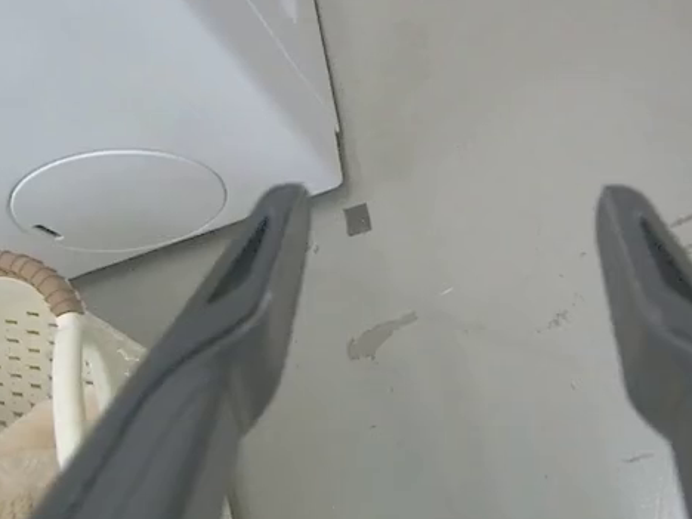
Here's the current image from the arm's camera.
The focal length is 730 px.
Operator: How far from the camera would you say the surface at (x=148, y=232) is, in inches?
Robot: Estimated at 18.0 inches.
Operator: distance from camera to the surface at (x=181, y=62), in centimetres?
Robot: 32.5 centimetres, roughly.
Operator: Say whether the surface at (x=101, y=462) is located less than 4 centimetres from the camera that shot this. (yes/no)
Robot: no
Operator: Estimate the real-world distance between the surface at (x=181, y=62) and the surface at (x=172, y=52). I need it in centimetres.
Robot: 0.7 centimetres
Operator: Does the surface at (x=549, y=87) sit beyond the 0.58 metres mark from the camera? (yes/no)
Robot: no
